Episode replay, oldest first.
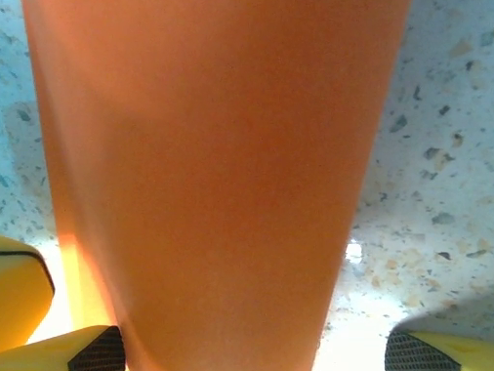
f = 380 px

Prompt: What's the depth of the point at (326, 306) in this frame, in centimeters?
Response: 9.0

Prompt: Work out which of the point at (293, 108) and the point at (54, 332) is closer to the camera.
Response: point at (293, 108)

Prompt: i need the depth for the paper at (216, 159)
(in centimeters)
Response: 7.3

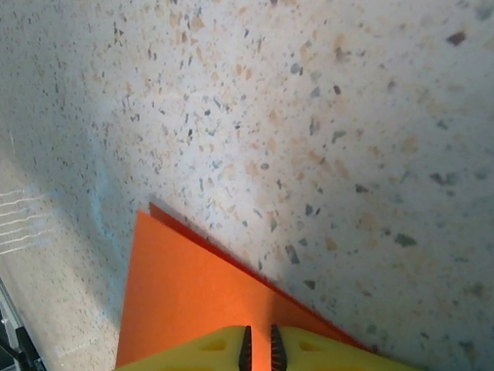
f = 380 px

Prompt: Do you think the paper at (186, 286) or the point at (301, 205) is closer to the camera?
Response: point at (301, 205)

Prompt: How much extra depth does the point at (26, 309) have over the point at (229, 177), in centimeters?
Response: 35.6

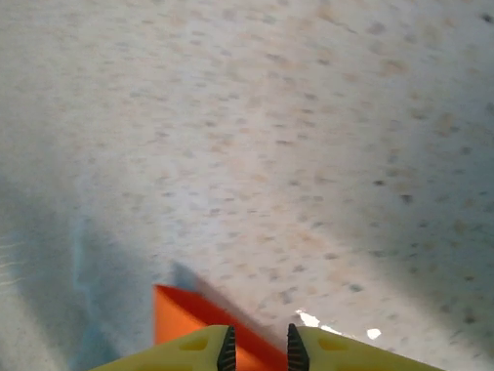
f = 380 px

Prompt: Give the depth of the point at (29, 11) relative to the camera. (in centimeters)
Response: 28.5

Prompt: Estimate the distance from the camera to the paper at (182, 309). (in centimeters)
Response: 15.3

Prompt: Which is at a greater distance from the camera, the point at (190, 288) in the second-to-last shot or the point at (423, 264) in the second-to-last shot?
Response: point at (190, 288) in the second-to-last shot

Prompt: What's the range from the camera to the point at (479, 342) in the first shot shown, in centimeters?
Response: 7.6

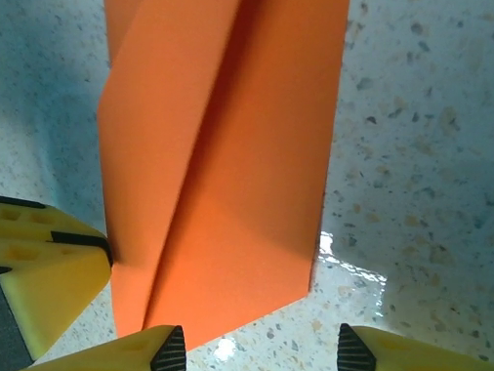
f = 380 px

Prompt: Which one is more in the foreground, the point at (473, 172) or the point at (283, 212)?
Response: point at (473, 172)

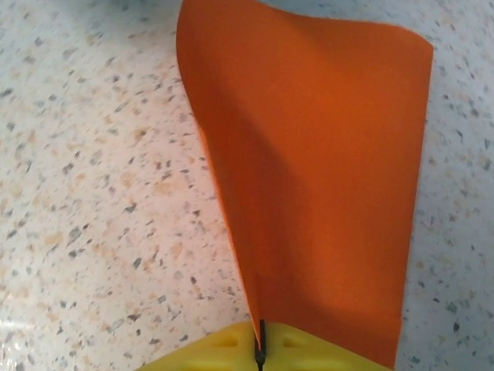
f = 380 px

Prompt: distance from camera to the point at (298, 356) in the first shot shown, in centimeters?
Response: 9.5

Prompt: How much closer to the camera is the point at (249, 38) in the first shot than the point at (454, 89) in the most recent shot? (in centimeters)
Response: 7.8

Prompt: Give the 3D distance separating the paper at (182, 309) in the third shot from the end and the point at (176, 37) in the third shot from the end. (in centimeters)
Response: 11.3

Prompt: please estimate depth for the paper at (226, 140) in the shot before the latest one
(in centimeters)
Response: 11.8

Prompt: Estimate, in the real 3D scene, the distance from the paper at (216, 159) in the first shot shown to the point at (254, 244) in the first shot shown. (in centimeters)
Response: 1.9

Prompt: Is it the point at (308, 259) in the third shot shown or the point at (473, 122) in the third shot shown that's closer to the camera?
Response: point at (473, 122) in the third shot shown

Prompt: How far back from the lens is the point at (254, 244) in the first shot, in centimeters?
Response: 7.8

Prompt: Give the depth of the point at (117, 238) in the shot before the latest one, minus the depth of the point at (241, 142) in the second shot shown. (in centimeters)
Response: 7.8

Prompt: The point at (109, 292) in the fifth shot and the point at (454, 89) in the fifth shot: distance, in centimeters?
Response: 13.8

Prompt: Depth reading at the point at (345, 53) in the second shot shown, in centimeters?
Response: 6.6

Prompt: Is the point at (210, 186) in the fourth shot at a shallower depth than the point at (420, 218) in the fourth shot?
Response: No.

